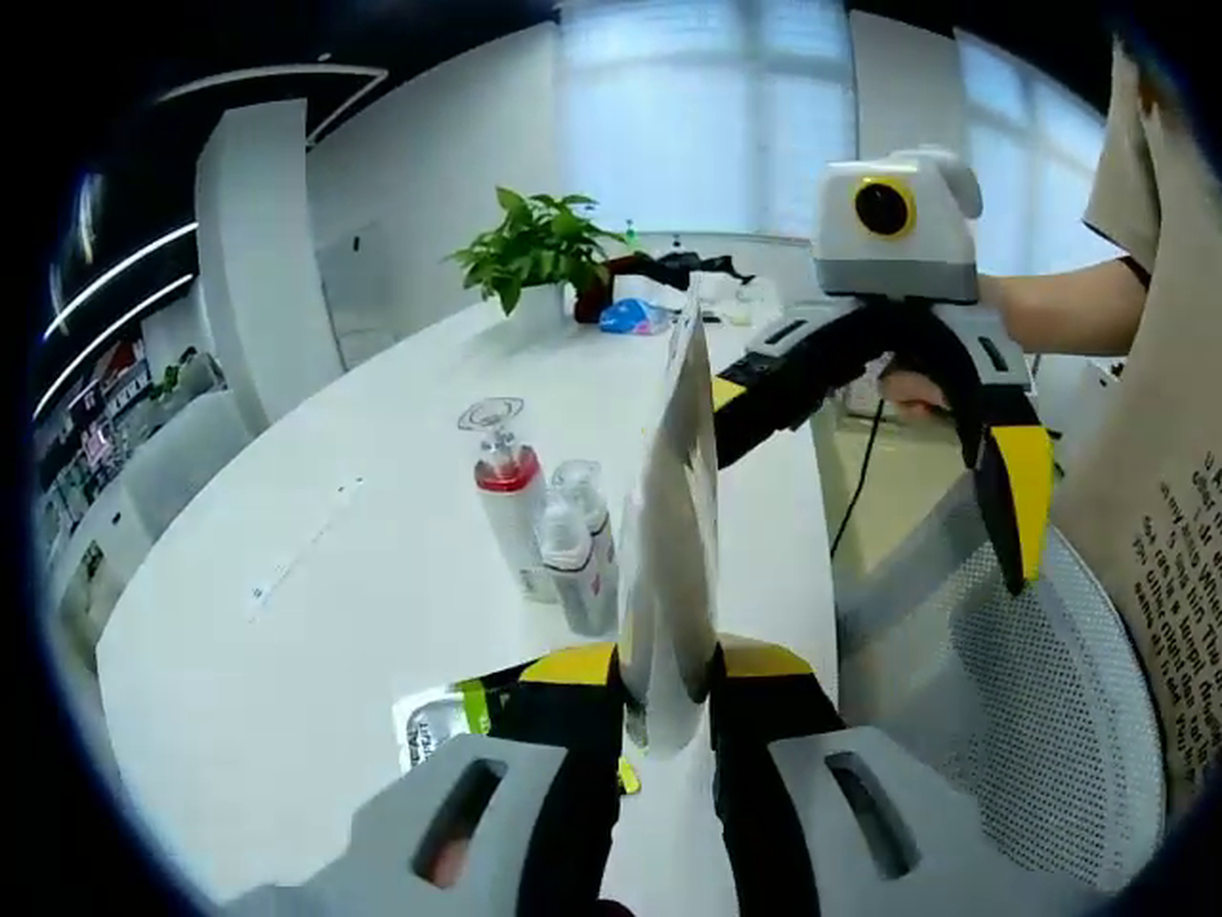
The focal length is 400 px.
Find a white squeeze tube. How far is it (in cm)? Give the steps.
Position in the image: (566, 545)
Edge pixels: (546, 569), (593, 558)
Size in pixels = sqrt((593 - 546)**2 + (569 - 558)**2) = 48 px
Actual size ~ 3.0 cm
Distance from the camera = focal length * actual size / size in pixels = 400 * 3.0 / 48 = 25.0 cm
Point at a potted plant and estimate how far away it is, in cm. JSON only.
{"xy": [541, 247], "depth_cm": 77.2}
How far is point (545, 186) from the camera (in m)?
1.797
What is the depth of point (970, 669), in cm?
18.2
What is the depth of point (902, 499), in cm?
151.9
